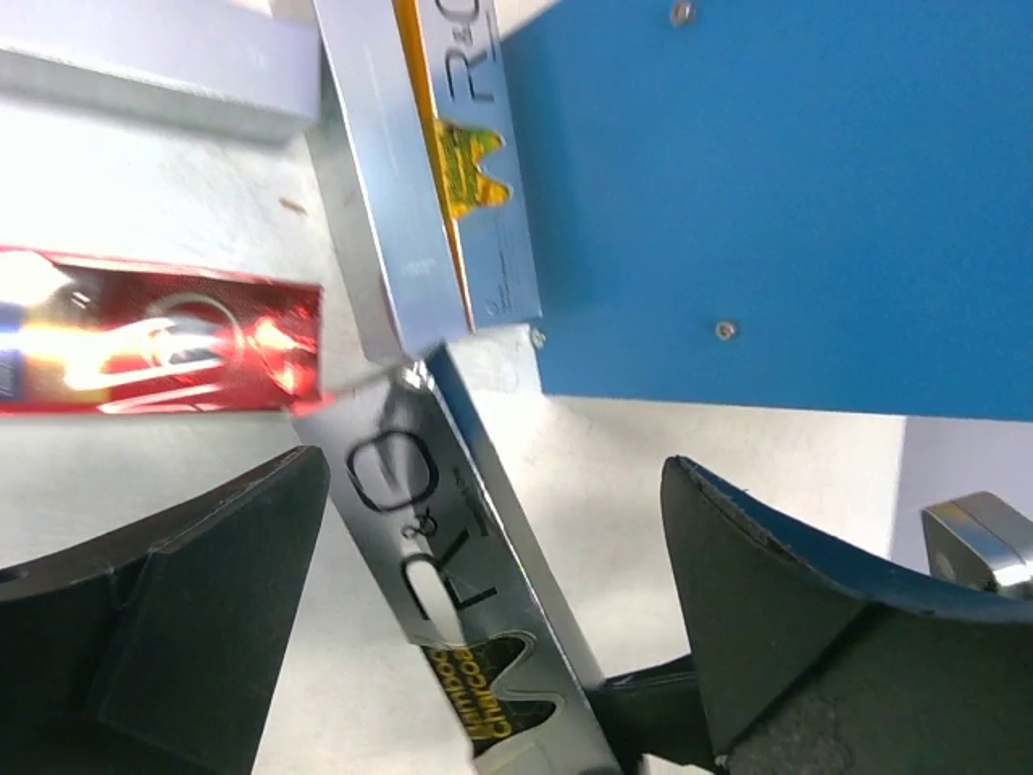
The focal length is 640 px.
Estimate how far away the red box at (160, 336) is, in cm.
23.0
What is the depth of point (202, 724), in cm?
9.3
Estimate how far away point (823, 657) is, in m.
0.073
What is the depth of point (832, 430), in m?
0.618
